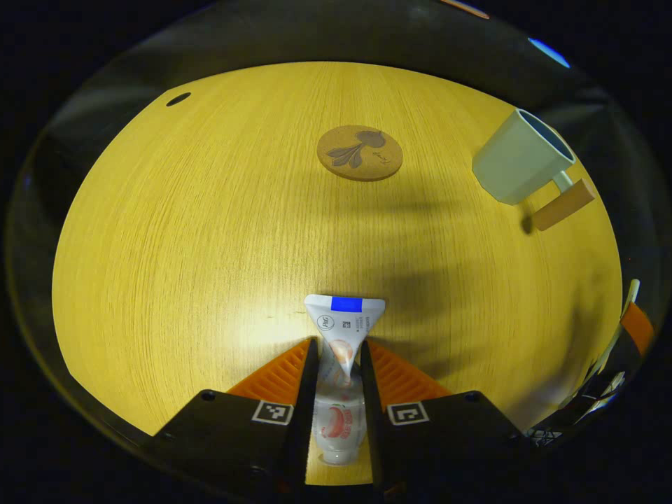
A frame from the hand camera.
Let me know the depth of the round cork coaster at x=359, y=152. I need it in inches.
8.3 inches.

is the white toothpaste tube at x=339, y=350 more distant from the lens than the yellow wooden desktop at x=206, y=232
No.

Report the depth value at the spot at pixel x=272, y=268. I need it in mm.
It's 169 millimetres away.

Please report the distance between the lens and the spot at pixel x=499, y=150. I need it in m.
About 0.154 metres.

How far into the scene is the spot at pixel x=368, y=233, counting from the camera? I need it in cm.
The camera is 18.4 centimetres from the spot at pixel x=368, y=233.

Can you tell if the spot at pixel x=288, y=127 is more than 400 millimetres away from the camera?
No.

